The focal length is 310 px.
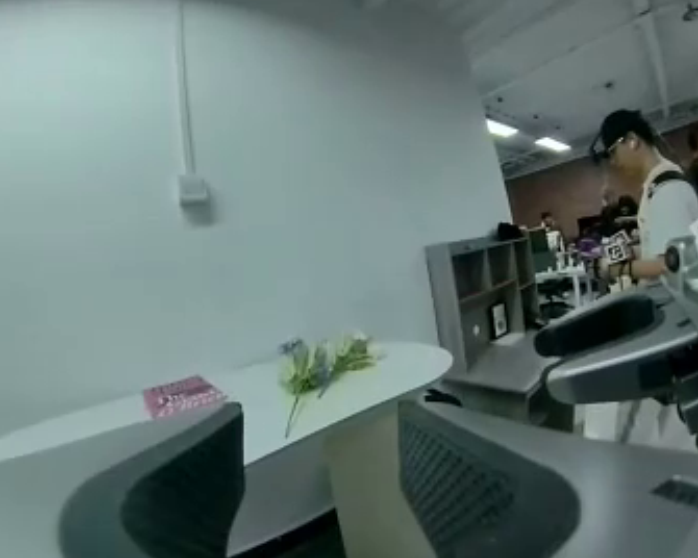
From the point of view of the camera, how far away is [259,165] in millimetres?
985

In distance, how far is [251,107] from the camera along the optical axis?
973 mm

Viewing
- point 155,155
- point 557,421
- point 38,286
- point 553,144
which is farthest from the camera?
point 553,144

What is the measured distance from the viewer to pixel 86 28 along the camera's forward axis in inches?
24.84

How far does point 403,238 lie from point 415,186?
0.908 ft

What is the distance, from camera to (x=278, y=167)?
1.03 metres

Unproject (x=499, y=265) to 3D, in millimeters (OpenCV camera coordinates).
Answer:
(838, -67, 1693)

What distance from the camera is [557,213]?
5323mm

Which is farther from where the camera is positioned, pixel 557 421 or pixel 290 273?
pixel 557 421

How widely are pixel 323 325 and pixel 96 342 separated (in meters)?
0.71

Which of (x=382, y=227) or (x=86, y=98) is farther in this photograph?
(x=382, y=227)

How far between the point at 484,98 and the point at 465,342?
2744mm

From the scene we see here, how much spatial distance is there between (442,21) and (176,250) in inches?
88.53

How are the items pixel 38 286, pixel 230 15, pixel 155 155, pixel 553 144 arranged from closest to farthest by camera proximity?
1. pixel 38 286
2. pixel 155 155
3. pixel 230 15
4. pixel 553 144

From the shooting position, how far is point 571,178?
5.06m

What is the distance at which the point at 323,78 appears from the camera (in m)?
1.16

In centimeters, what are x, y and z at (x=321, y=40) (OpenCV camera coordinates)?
(-9.9, -105.6, 116.6)

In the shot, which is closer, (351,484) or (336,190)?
(351,484)

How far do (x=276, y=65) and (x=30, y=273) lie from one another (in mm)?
1097

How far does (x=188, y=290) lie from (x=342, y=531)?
836 millimetres

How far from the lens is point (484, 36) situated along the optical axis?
76.28 inches

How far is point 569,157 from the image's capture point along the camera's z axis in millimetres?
4979

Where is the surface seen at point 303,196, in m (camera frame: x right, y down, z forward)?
(-0.160, -0.292, 1.076)
